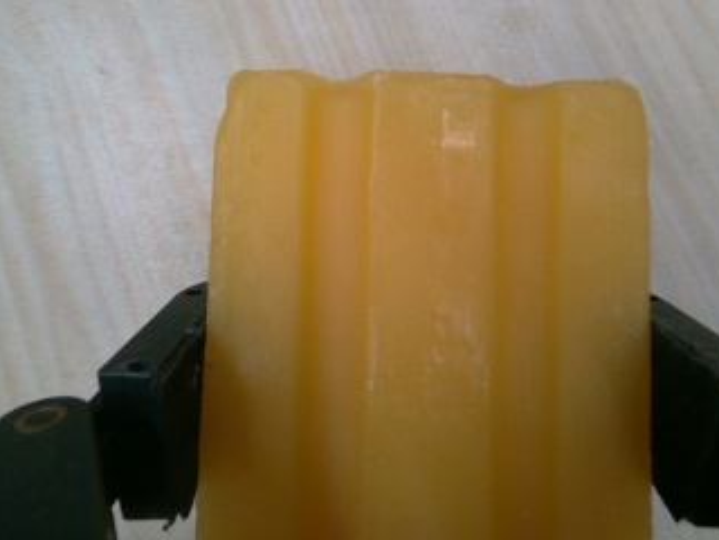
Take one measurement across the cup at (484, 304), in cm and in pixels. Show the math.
Actual size ≈ 6.8 cm
Edge pixels: (207, 304), (648, 304)
Size in the image = 648 − 207 = 441 px
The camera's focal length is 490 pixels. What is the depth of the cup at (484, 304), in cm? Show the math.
Depth = focal length × actual size ÷ size in the image = 490 × 6.8 ÷ 441 = 7.6 cm
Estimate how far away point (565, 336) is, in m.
0.07
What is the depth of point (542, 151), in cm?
7.5
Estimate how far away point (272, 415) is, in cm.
7.5
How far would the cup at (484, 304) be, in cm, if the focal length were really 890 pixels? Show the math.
Depth = focal length × actual size ÷ size in the image = 890 × 6.8 ÷ 441 = 13.7 cm
